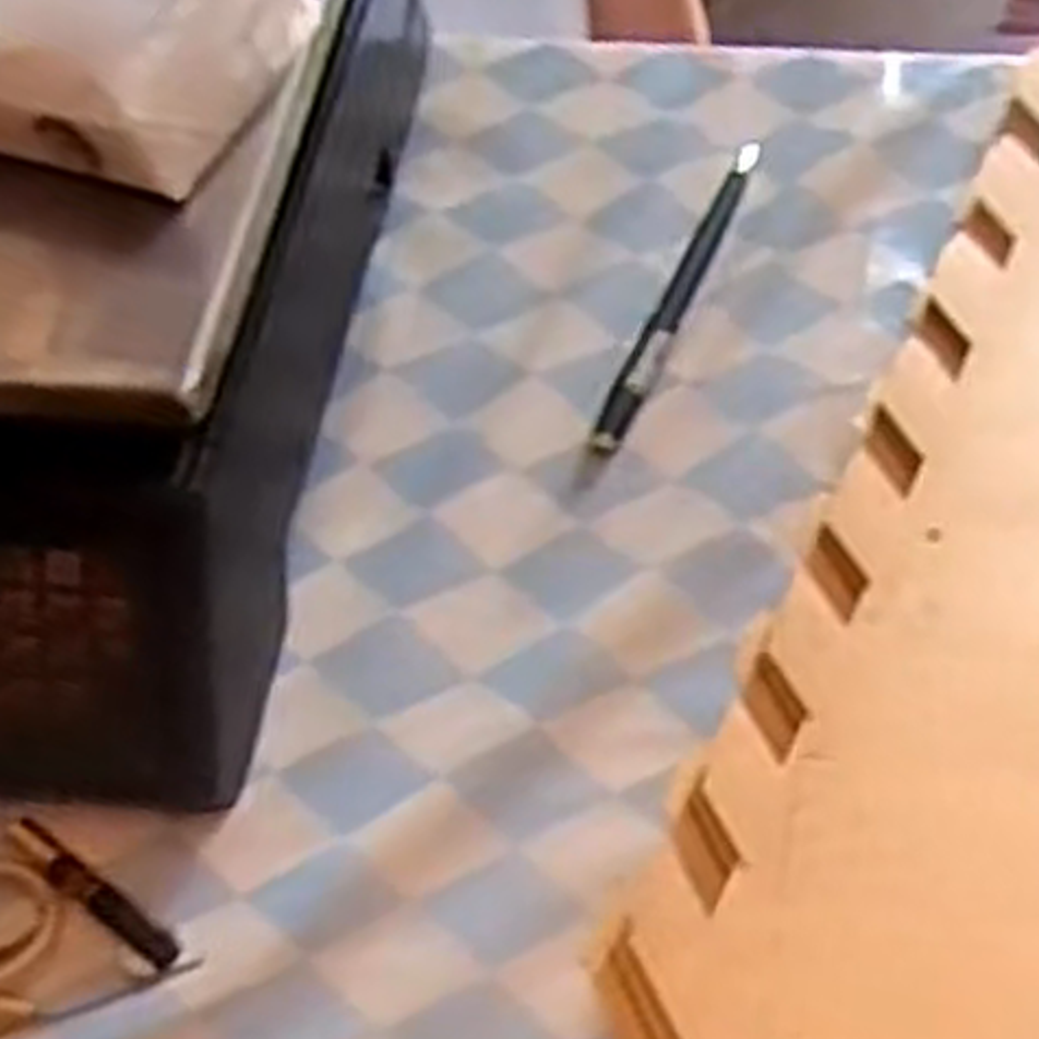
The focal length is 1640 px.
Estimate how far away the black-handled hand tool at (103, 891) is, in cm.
48.4
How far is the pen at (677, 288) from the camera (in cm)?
59.2
